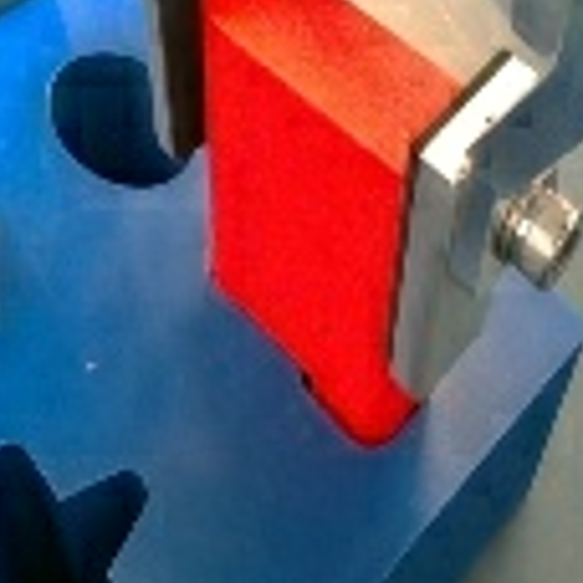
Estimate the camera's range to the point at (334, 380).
Approx. 15.0 cm.
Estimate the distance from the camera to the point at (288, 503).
Approx. 14.5 cm.
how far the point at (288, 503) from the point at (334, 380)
Approx. 1.9 cm.
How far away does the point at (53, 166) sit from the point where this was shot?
Approx. 19.1 cm.
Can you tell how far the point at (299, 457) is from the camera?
Approx. 15.0 cm.
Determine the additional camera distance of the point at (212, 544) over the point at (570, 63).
Approx. 4.1 cm.
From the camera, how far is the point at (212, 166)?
Approx. 16.1 cm.
